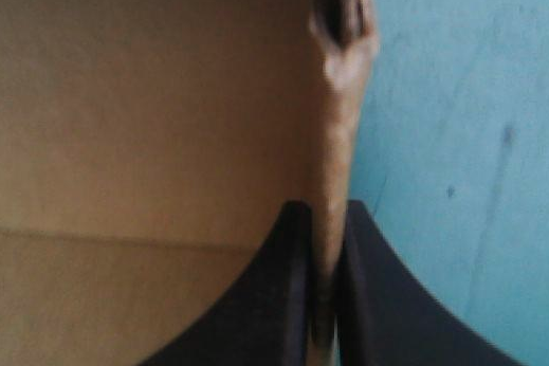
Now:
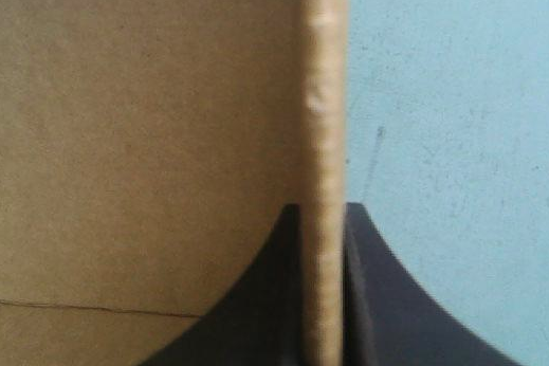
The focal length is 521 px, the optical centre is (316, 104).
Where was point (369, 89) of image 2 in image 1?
[506, 13]
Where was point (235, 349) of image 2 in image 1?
on the gripper
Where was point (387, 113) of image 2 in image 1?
[540, 60]
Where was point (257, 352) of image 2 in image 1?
on the gripper
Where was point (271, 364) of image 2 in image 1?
on the gripper
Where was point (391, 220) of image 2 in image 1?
[539, 255]
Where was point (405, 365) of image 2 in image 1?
on the gripper
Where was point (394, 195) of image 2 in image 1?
[545, 211]
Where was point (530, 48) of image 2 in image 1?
out of view
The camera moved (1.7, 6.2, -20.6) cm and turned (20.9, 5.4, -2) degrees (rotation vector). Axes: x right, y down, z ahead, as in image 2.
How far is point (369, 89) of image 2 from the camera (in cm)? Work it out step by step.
In image 1: (506, 13)
Lens distortion: small
Corrected for the turn = (506, 13) rotated by (-20.9, -5.4, 2) degrees = (452, 211)
Shift in y = 211 - 89 = 122 px
Pixels from centre = 211 - 104 = 107 px
Depth = (focal length * move down - pixels from centre * move ahead) / shift = (521 * 6.2 - 107 * (-20.6)) / 122 = (3230.2 - (-2204.2)) / 122 = 5434.4 / 122 = 44.5 cm
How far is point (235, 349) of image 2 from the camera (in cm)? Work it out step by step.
In image 1: it moves with the camera, so can't triangulate
Depth ≈ 6.6 cm
